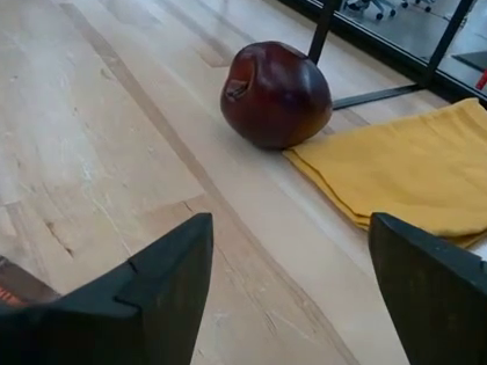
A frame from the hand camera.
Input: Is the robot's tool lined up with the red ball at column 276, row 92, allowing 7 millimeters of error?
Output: No
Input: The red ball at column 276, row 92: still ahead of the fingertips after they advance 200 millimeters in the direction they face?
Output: No
